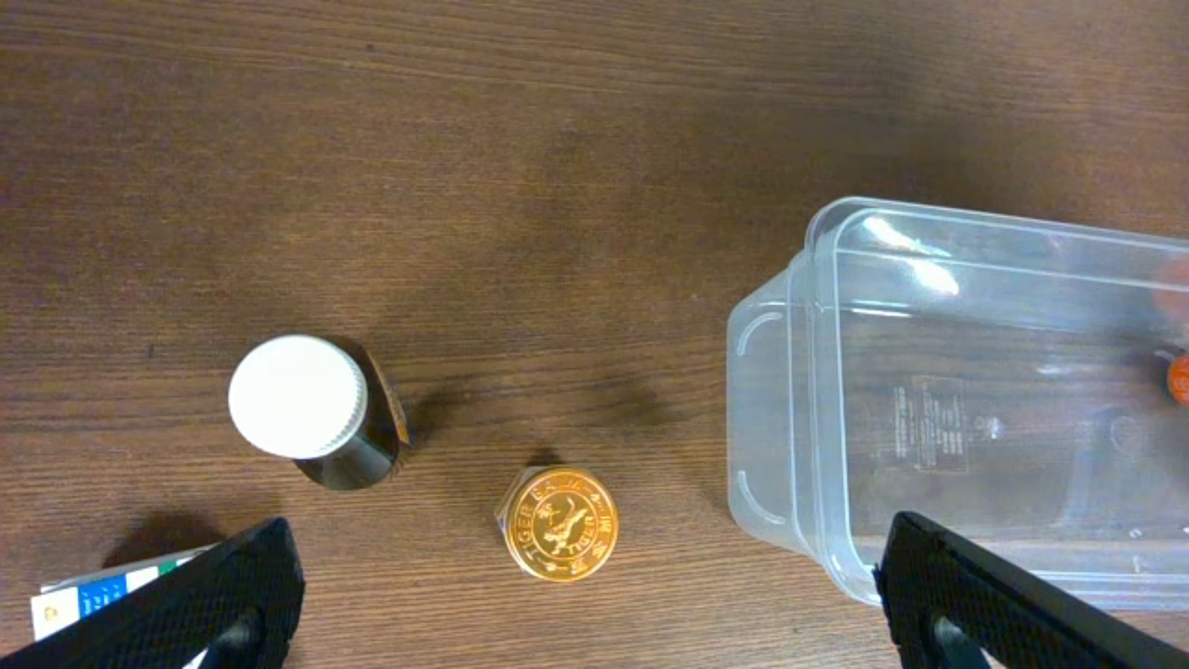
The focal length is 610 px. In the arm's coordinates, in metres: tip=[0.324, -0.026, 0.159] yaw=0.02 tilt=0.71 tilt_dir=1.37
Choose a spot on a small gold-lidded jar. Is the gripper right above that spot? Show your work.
Small gold-lidded jar: at (556, 521)
Going straight down, the gripper lands at: (527, 512)
Gap right in the image ~ 0.010 m
Gap up in the image ~ -0.003 m
Image right, in the arm's axes = (cos(yaw), sin(yaw)) = (cos(0.02), sin(0.02)) = (1.000, 0.020)
Image up, in the arm's axes = (-sin(yaw), cos(yaw)) = (-0.020, 1.000)
Move = gap right * image right + gap up * image up = 0.010 * (1.000, 0.020) + (-0.003) * (-0.020, 1.000) = (0.010, -0.003) m
New position = tip + move = (0.324, -0.026) + (0.010, -0.003) = (0.334, -0.029) m
Length of the move = sqrt(0.010**2 + (-0.003)**2) = 0.010 m
Lined up (within 0.02 m)? 0.010 < 0.02, so yes
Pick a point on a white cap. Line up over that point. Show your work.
White cap: at (303, 404)
Going straight down, the gripper lands at: (527, 512)
Gap right in the image ~ -0.061 m
Gap up in the image ~ 0.028 m
Image right, in the arm's axes = (cos(yaw), sin(yaw)) = (cos(0.02), sin(0.02)) = (1.000, 0.020)
Image up, in the arm's axes = (-sin(yaw), cos(yaw)) = (-0.020, 1.000)
Move = gap right * image right + gap up * image up = -0.061 * (1.000, 0.020) + 0.028 * (-0.020, 1.000) = (-0.062, 0.027) m
New position = tip + move = (0.324, -0.026) + (-0.062, 0.027) = (0.262, 0.001) m
Length of the move = sqrt((-0.062)**2 + 0.027**2) = 0.068 m
Lined up before moving (within 0.02 m)? 0.068 >= 0.02, so no
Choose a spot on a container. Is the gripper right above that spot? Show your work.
Container: at (966, 428)
Going straight down, the gripper lands at: (527, 512)
Gap right in the image ~ 0.231 m
Gap up in the image ~ 0.038 m
Image right, in the arm's axes = (cos(yaw), sin(yaw)) = (cos(0.02), sin(0.02)) = (1.000, 0.020)
Image up, in the arm's axes = (-sin(yaw), cos(yaw)) = (-0.020, 1.000)
Move = gap right * image right + gap up * image up = 0.231 * (1.000, 0.020) + 0.038 * (-0.020, 1.000) = (0.230, 0.043) m
New position = tip + move = (0.324, -0.026) + (0.230, 0.043) = (0.554, 0.017) m
Length of the move = sqrt(0.230**2 + 0.043**2) = 0.234 m
Lined up (within 0.02 m)? 0.234 >= 0.02, so no
